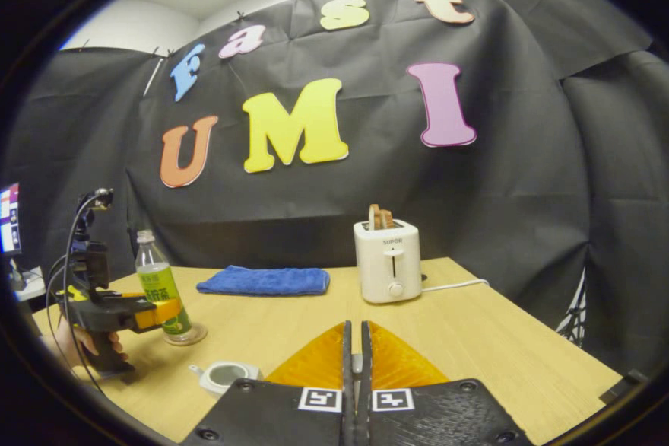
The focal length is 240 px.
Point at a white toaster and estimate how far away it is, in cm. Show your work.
Pixel: (386, 246)
Opposite edges: (357, 263), (419, 258)
Size in the image = √((419 − 357)² + (263 − 258)²) = 62 px
Actual size ≈ 12.4 cm
Depth = focal length × actual size ÷ size in the image = 240 × 12.4 ÷ 62 = 48.0 cm
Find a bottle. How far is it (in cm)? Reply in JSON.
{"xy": [184, 332], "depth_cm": 27.4}
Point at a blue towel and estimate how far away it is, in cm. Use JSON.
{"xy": [238, 281], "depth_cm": 56.9}
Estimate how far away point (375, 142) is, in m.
0.660
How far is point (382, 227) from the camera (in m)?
0.547
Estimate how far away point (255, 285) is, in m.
0.544
